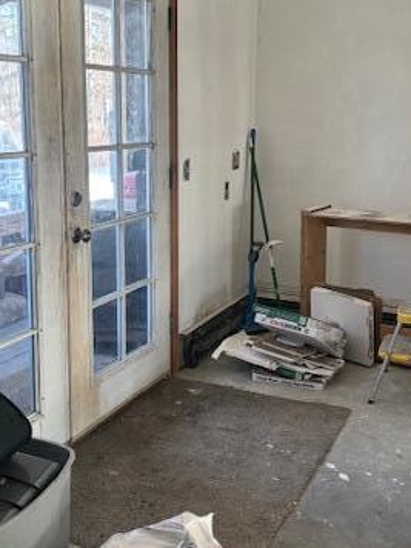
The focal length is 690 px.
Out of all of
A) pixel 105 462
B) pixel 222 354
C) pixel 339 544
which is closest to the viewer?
pixel 339 544

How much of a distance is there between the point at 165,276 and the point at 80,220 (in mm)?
774

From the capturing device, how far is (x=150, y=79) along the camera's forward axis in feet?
10.4

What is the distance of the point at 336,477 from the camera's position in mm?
2695

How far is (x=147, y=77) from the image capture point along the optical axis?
3.15m

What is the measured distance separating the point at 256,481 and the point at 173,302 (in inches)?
45.7

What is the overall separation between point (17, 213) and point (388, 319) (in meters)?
2.51

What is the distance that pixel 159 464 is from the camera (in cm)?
279

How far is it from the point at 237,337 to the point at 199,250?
526 mm

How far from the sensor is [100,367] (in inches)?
122

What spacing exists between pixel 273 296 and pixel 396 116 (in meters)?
1.36

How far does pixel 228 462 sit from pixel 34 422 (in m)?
0.78

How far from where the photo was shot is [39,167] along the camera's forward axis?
254cm

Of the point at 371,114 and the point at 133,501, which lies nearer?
the point at 133,501

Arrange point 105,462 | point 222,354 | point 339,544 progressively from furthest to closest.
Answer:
point 222,354 > point 105,462 > point 339,544

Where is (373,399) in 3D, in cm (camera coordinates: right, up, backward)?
(82, -61, -340)

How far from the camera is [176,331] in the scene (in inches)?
143

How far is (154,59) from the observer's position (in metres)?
3.16

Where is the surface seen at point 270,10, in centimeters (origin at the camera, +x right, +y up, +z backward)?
(40, 162, -417)

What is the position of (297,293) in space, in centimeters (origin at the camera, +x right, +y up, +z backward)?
(60, -12, -447)

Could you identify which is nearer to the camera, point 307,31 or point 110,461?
point 110,461

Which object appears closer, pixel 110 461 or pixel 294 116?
pixel 110 461

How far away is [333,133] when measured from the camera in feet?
13.7
